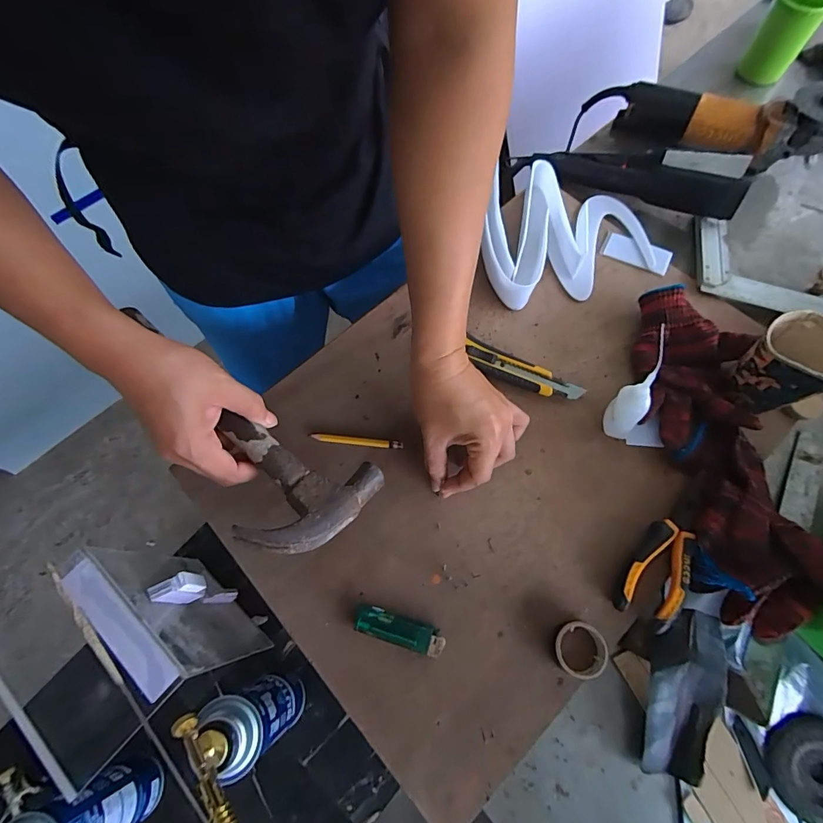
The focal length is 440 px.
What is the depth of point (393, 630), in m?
0.40
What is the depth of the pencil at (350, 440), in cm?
47.3
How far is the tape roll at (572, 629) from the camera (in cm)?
38.6
